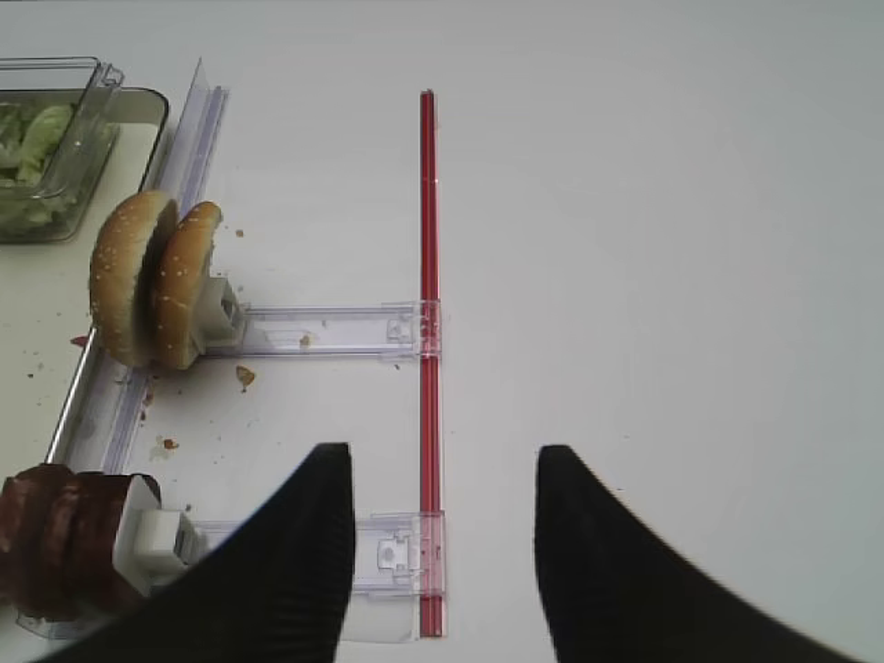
Find how much the meat patties @ 61,532 is above or below the end effector axis, per the wrist camera. (in mm) Roughly is fine. Digits only. Count up as positive.
-83

How far is the meat patties @ 61,532 in front of your fingers, counting only the direction they point? (in mm) Roughly is fine. Digits only.
92

Could you tell me how far to the left or right the meat patties @ 61,532 is from the fingers? (in mm) Roughly is fine. Digits only. Positive means right.
-132

